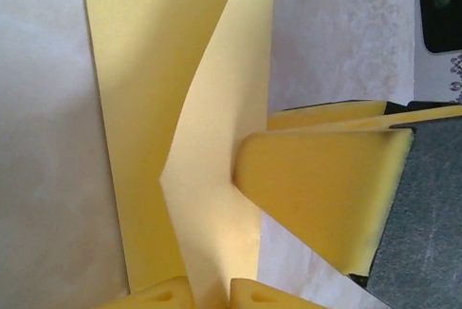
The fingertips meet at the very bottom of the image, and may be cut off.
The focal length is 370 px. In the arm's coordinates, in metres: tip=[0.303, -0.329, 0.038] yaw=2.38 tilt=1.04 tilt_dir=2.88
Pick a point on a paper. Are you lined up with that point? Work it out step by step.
Paper: pixel (216, 221)
Going straight down, the gripper lands at: (212, 296)
Gap right in the image ≈ 0.005 m
Gap up in the image ≈ 0.018 m
Image right, in the arm's axes = (cos(yaw), sin(yaw)) = (cos(2.38), sin(2.38)) = (-0.724, 0.690)
Image up, in the arm's axes = (-sin(yaw), cos(yaw)) = (-0.690, -0.724)
Move = gap right × image right + gap up × image up = 0.005 × (-0.724, 0.690) + 0.018 × (-0.690, -0.724) = (-0.016, -0.010) m
Goal = tip + move = (0.303, -0.329) + (-0.016, -0.010) = (0.287, -0.339) m
Distance to move = √((-0.016)² + (-0.010)²) = 0.019 m
Lined up (within 0.02 m)? 0.019 < 0.02, so yes
